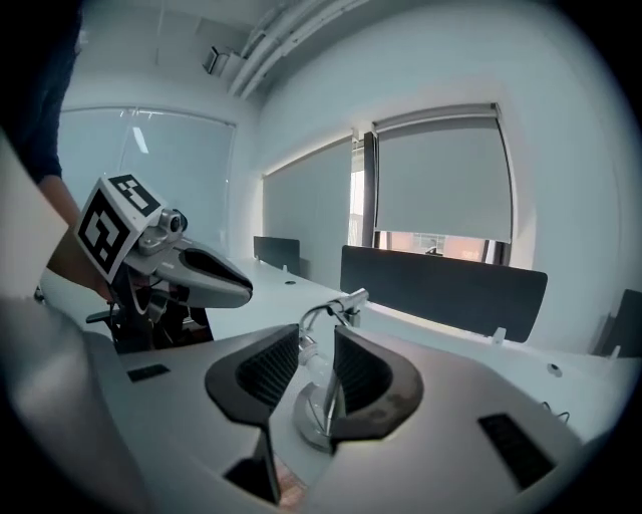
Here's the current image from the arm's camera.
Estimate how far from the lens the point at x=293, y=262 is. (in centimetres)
104.7 cm

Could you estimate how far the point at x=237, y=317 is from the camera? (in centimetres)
49.7 cm

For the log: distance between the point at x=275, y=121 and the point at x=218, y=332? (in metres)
1.838 m

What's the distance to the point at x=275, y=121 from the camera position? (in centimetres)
124.9 cm

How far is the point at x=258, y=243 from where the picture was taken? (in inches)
56.6 in

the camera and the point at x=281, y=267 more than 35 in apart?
Yes

